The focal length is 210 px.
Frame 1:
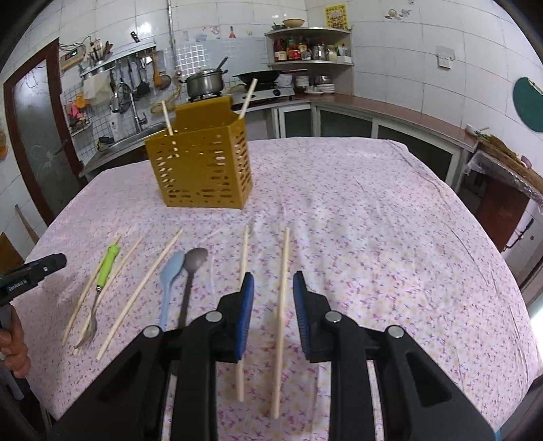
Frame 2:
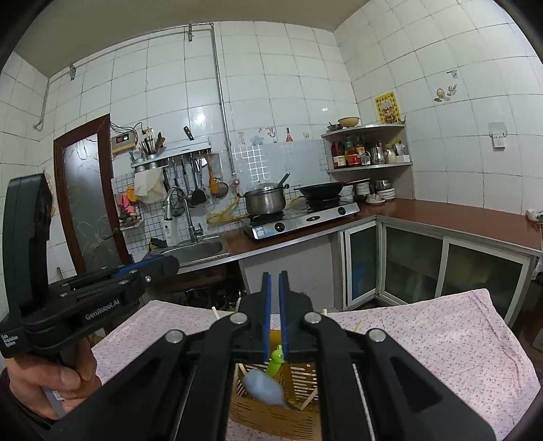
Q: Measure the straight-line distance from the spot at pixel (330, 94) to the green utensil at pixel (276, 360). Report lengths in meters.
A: 2.077 m
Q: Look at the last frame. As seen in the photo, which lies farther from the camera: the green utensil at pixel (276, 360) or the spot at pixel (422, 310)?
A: the spot at pixel (422, 310)
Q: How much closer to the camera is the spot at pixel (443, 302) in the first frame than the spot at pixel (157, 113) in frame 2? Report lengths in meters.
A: 1.077 m
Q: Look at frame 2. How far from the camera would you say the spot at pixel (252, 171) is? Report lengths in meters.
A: 1.537 m
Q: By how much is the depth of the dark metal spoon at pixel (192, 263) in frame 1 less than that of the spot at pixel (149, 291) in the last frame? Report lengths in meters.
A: 0.697 m
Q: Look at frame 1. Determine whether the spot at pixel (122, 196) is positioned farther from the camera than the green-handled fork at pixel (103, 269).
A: yep
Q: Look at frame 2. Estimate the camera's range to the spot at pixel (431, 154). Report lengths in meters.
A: 1.184 m
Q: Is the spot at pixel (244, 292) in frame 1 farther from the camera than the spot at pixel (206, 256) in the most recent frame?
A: nope
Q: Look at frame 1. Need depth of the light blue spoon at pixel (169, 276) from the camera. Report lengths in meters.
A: 0.221 m
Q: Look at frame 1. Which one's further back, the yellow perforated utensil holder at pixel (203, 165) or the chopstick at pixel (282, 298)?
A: the yellow perforated utensil holder
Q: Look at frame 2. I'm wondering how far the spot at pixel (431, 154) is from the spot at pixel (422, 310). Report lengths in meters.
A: 1.385 m
